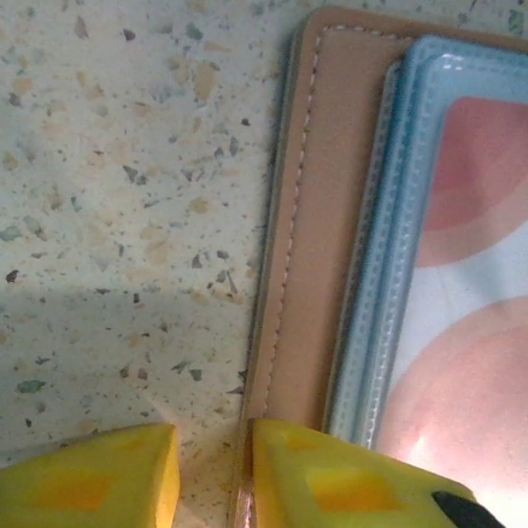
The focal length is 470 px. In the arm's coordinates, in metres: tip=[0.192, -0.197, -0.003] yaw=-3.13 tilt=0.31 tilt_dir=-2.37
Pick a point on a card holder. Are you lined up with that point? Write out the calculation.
Card holder: pixel (320, 222)
Where the gripper would land: (211, 441)
Error right in the image ≈ 0.019 m
Error up in the image ≈ 0.044 m
Image right, in the arm's axes = (cos(yaw), sin(yaw)) = (cos(-3.13), sin(-3.13)) = (-1.000, -0.012)
Image up, in the arm's axes = (-sin(yaw), cos(yaw)) = (0.012, -1.000)
Move = error right * image right + error up * image up = 0.019 * (-1.000, -0.012) + 0.044 * (0.012, -1.000) = (-0.018, -0.044) m
Goal = tip + move = (0.192, -0.197) + (-0.018, -0.044) = (0.174, -0.241) m
Length of the move = sqrt((-0.018)^2 + (-0.044)^2) = 0.048 m
Lined up (within 0.02 m)? 0.048 >= 0.02, so no
